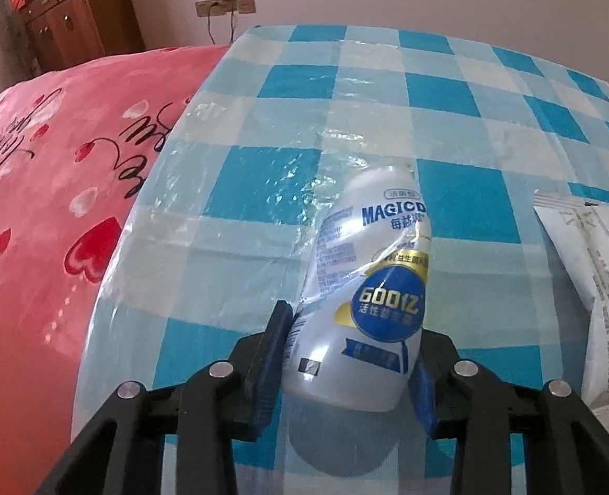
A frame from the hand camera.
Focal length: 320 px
<question>Depth check: which is nearer the camera, pixel x=386, y=310 or pixel x=572, y=83?</question>
<answer>pixel x=386, y=310</answer>
<question>Pixel x=205, y=217 or pixel x=368, y=60, which one's closer?</question>
<answer>pixel x=205, y=217</answer>
<question>Nearer to camera: pixel x=437, y=445, or pixel x=457, y=79?</question>
<answer>pixel x=437, y=445</answer>
<question>Tell me the distance from the camera to pixel x=567, y=205.</question>
<answer>13.9 cm</answer>
